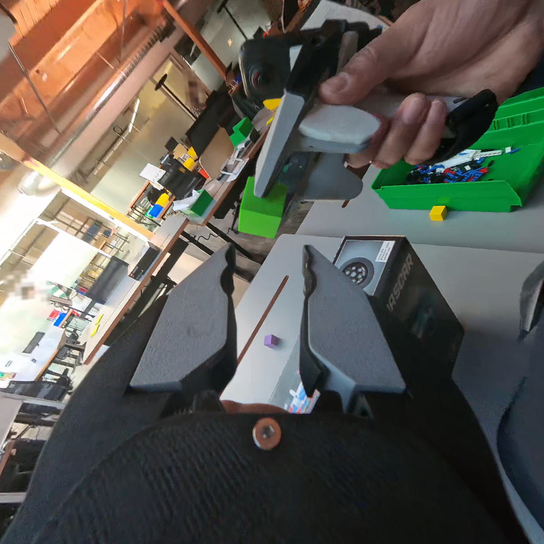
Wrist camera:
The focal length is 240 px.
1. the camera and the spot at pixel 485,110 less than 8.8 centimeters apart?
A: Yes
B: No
B
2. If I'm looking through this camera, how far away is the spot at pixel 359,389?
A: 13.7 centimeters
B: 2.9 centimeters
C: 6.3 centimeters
C
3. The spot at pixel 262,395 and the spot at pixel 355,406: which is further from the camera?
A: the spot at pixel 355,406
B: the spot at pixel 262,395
B
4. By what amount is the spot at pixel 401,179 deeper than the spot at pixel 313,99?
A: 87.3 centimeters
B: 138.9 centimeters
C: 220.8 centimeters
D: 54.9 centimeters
D
